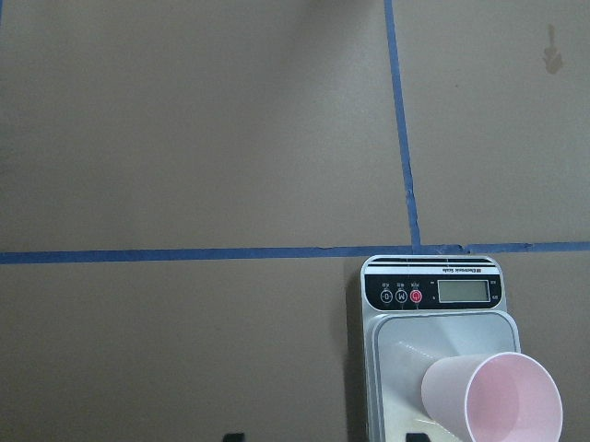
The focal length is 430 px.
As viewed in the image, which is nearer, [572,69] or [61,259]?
[61,259]

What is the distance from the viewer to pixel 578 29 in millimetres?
540

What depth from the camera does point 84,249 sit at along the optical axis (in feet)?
1.215

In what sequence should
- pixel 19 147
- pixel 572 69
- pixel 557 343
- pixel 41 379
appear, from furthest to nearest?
pixel 572 69 > pixel 557 343 > pixel 19 147 > pixel 41 379

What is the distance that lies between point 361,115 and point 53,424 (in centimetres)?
39.6

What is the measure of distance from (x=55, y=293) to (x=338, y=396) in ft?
0.854

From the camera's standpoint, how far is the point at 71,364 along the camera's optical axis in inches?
13.77

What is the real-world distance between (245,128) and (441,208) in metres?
0.217

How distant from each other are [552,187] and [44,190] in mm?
520

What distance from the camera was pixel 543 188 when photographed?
479 millimetres

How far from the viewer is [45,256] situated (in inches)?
14.29

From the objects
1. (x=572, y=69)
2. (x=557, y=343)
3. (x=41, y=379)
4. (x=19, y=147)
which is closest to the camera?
(x=41, y=379)

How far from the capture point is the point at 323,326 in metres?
0.397

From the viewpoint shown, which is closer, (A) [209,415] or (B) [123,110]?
(A) [209,415]

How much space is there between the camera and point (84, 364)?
1.154 ft

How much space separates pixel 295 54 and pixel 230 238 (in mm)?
208

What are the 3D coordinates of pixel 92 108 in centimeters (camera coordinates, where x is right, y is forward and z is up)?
(-18.8, 39.7, 10.7)

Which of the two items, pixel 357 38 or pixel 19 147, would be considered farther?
pixel 357 38

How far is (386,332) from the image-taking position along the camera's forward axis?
1.236 feet

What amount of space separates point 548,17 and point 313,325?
483 millimetres

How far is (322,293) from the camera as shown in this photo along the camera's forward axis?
0.404 m

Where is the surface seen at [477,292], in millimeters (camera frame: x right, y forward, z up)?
(176, 415, -67)

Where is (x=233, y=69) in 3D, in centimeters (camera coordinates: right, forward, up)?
(-6.2, 43.3, 15.6)
